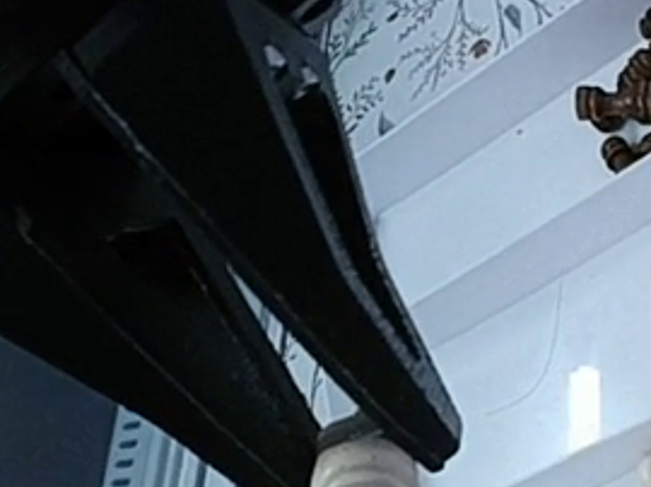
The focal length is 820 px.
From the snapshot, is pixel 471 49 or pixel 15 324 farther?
pixel 471 49

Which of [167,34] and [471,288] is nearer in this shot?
[167,34]

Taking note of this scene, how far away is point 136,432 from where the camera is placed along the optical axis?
1.427 ft

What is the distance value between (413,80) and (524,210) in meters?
0.12

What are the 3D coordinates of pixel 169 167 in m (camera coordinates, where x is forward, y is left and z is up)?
(0.102, 0.020, 0.010)

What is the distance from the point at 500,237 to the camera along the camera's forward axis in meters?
0.32

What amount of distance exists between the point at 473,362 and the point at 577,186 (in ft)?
0.26

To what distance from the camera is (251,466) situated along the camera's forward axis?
11.5 cm

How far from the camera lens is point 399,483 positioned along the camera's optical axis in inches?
4.24

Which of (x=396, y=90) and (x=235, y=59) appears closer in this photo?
(x=235, y=59)

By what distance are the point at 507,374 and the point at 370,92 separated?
19.1 centimetres

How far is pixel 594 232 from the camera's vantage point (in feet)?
0.90

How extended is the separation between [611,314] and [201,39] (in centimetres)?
21.2

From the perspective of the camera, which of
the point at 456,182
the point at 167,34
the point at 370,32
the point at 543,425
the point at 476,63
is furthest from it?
the point at 370,32

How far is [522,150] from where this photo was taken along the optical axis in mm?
331

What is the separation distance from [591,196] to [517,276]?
0.04 m

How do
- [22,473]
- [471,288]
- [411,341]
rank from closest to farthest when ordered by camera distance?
1. [411,341]
2. [471,288]
3. [22,473]

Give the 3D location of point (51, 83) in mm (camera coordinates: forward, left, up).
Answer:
(104, 36, 21)

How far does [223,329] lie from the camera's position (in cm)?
12.6

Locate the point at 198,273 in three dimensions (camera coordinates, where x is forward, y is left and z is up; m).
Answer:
(0.128, 0.020, -0.005)

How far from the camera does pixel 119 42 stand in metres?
0.10

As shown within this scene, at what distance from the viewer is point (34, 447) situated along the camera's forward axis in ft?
1.67
